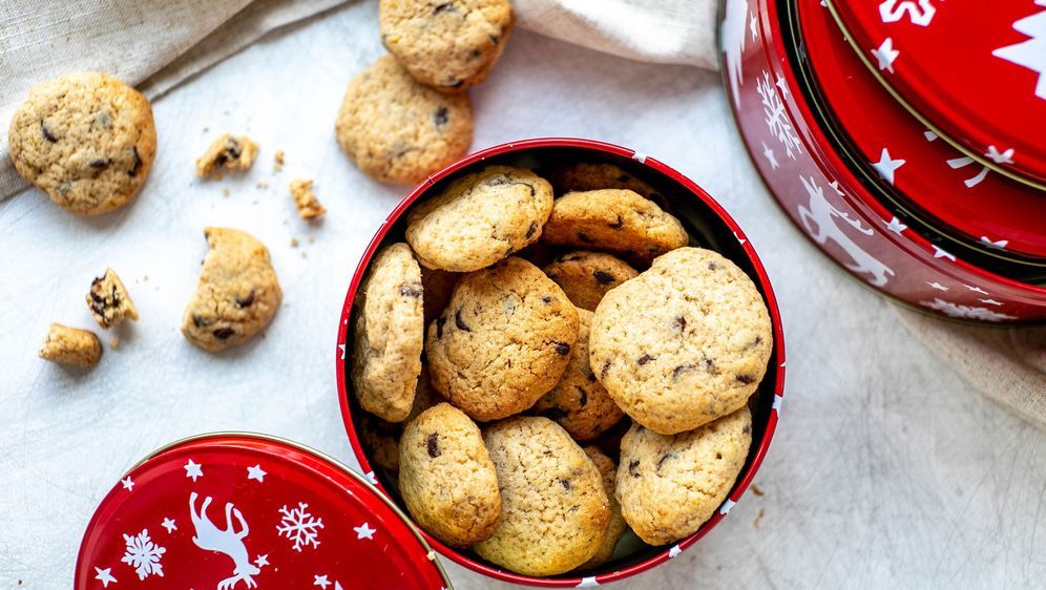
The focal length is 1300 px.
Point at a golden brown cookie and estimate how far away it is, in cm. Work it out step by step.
Location: (544, 499)
Opposite edges: (529, 417), (555, 574)
Size in pixels = sqrt((555 - 529)^2 + (574 - 417)^2) = 159 px
True size ≈ 6.2 cm
Depth = focal length * true size / size in pixels = 1300 * 6.2 / 159 = 50.7 cm
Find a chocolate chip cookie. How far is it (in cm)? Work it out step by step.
Location: (682, 340)
Opposite edges: (616, 401), (749, 279)
Size in pixels = sqrt((749 - 616)^2 + (401 - 279)^2) = 180 px
True size ≈ 6.8 cm
Depth = focal length * true size / size in pixels = 1300 * 6.8 / 180 = 49.1 cm
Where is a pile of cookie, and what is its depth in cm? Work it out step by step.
Location: (556, 367)
Opposite edges: (363, 282), (745, 452)
Size in pixels = sqrt((745 - 363)^2 + (452 - 282)^2) = 418 px
True size ≈ 16.1 cm
Depth = focal length * true size / size in pixels = 1300 * 16.1 / 418 = 50.1 cm
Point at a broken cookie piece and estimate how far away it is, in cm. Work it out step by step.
Location: (71, 346)
Opposite edges: (44, 341), (101, 352)
Size in pixels = sqrt((101 - 44)^2 + (352 - 341)^2) = 58 px
True size ≈ 2.5 cm
Depth = focal length * true size / size in pixels = 1300 * 2.5 / 58 = 56.0 cm
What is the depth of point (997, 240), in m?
0.443
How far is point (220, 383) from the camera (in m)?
0.568
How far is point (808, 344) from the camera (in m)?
0.573
